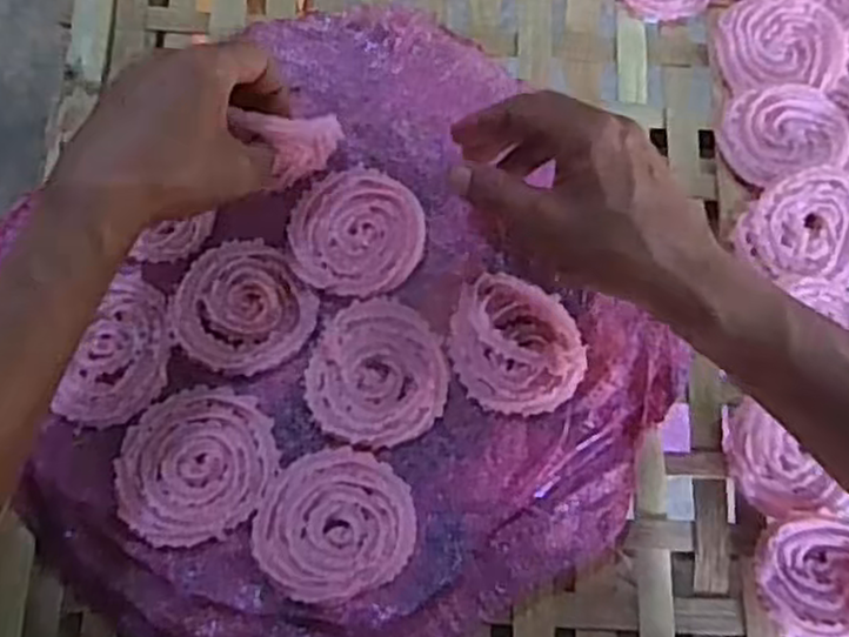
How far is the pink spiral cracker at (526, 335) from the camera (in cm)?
48.5
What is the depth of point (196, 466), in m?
0.453
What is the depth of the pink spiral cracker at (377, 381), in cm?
48.0
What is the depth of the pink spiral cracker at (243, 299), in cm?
49.2
